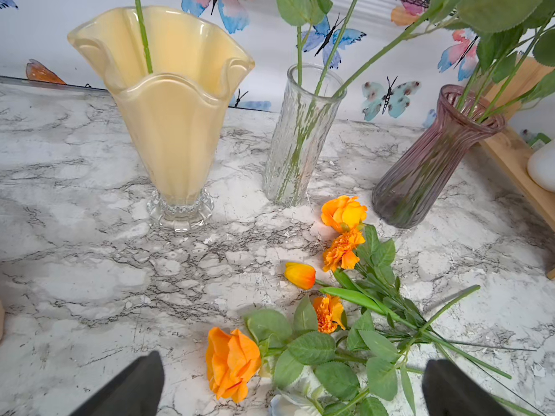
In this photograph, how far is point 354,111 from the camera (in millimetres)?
674

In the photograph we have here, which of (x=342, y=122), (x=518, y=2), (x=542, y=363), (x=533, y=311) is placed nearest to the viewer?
(x=518, y=2)

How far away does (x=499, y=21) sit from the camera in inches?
7.70

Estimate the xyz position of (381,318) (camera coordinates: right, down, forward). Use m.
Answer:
(0.146, 0.145, 0.385)

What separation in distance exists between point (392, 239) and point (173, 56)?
378mm

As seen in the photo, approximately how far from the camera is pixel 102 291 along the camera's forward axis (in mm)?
338

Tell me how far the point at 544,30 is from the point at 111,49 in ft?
1.606

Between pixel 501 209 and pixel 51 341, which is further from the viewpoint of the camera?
pixel 501 209

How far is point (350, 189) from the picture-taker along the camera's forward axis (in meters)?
0.529

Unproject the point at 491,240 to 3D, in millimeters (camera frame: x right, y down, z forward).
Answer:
(418, 60, 528)

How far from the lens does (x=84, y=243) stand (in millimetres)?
366

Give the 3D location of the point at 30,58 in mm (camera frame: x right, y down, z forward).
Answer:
(-422, -240, 510)

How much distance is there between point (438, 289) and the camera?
43.8 centimetres

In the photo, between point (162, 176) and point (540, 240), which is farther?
point (540, 240)

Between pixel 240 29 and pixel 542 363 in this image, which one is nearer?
pixel 542 363

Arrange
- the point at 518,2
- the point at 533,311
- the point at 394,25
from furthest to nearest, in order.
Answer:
1. the point at 394,25
2. the point at 533,311
3. the point at 518,2

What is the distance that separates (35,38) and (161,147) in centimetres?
41.0

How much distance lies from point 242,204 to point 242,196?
0.015 meters

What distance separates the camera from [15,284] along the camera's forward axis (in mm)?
324

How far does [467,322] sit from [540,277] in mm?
223

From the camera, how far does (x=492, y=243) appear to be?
20.64 inches

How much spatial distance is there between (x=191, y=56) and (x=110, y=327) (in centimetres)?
29.1

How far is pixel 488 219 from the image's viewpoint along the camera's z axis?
0.562 m
